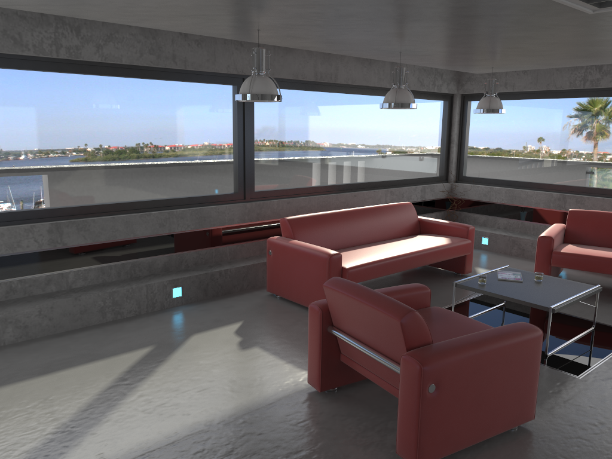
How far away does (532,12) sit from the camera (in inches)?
139

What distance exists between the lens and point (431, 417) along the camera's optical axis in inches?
113

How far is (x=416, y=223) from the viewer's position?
721 cm

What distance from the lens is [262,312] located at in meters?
5.43

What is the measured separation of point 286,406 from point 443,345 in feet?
4.05

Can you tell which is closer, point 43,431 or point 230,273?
point 43,431

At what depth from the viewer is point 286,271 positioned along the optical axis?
5.66 m

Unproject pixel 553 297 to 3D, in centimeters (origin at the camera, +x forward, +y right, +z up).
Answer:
(468, 218, -60)

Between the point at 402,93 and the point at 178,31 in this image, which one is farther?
the point at 402,93

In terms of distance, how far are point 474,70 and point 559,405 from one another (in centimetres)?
469

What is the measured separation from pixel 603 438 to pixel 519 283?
1990 millimetres

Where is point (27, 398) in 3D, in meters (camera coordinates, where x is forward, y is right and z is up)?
(3.68, -1.93, -1.17)

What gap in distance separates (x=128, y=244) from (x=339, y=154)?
3.29m

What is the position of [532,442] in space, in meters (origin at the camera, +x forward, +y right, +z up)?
(3.24, 1.39, -1.30)

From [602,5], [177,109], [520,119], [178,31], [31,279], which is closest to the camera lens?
[602,5]

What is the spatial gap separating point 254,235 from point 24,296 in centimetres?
262

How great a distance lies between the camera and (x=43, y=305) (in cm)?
471

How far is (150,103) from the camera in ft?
18.2

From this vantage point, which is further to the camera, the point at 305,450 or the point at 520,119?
the point at 520,119

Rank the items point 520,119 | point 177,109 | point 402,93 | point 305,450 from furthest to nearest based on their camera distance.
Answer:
point 520,119
point 177,109
point 402,93
point 305,450

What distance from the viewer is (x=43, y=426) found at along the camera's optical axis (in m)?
3.34

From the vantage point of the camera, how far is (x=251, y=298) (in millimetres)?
5877

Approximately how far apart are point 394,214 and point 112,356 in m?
3.98
